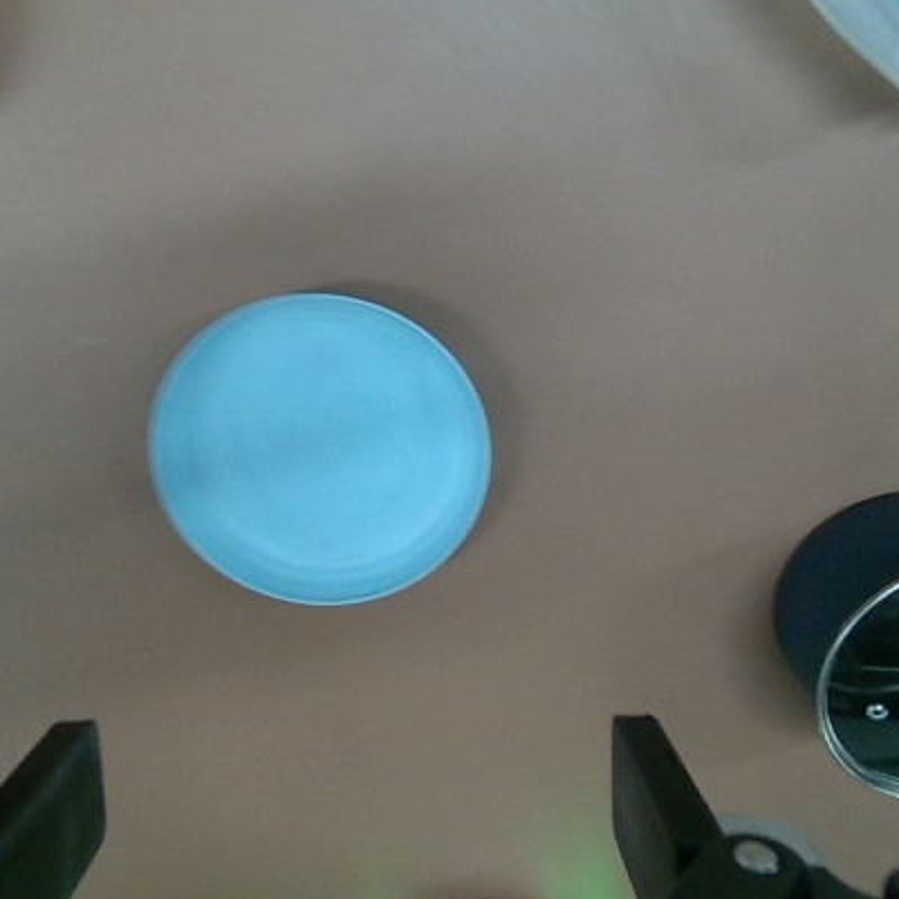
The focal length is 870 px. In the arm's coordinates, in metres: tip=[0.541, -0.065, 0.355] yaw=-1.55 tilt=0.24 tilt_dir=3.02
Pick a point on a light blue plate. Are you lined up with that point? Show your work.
Light blue plate: at (319, 445)
Spot straight below the gripper: (414, 301)
Offset right in the image ≈ -0.059 m
Offset up in the image ≈ -0.088 m
Image right, in the arm's axes = (cos(yaw), sin(yaw)) = (cos(-1.55), sin(-1.55)) = (0.021, -1.000)
Image up, in the arm's axes = (-sin(yaw), cos(yaw)) = (1.000, 0.021)
Move = offset right × image right + offset up × image up = -0.059 × (0.021, -1.000) + (-0.088) × (1.000, 0.021) = (-0.089, 0.057) m
New position = tip + move = (0.541, -0.065) + (-0.089, 0.057) = (0.452, -0.008) m
Distance to move = √((-0.089)² + 0.057²) = 0.106 m
Lined up (within 0.02 m)? 0.106 ≥ 0.02, so no
